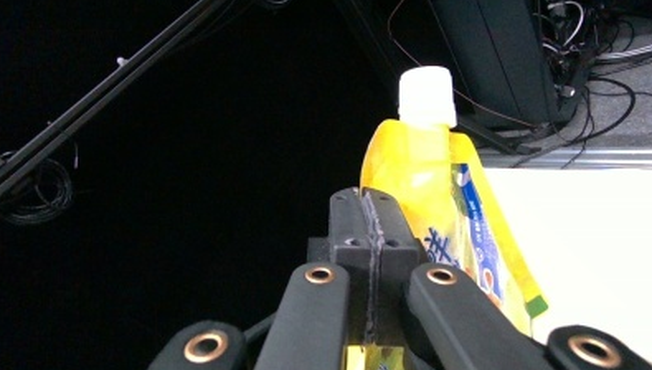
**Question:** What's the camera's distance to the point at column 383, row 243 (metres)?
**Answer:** 0.082

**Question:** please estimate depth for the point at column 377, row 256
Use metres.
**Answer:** 0.081

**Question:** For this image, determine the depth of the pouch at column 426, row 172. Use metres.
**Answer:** 0.128

